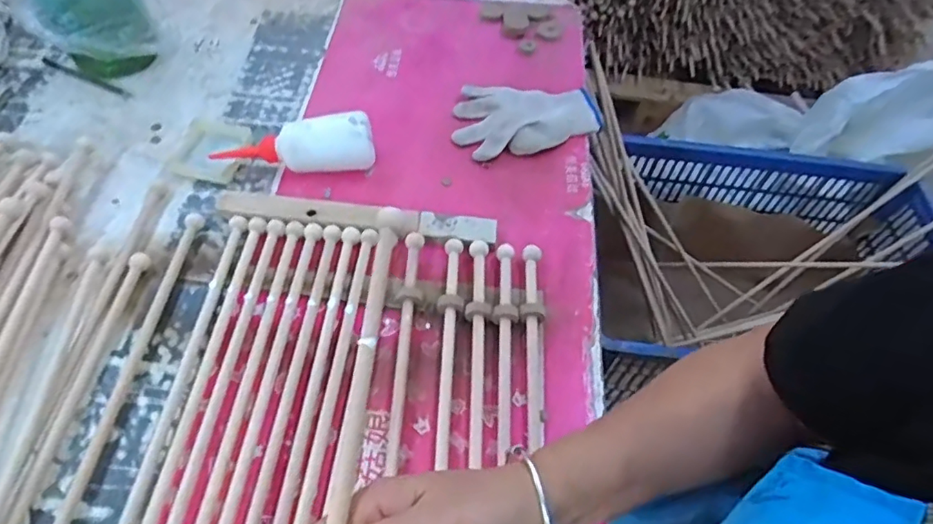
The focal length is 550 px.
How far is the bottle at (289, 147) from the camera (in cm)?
60.7
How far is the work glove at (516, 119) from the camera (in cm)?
67.5
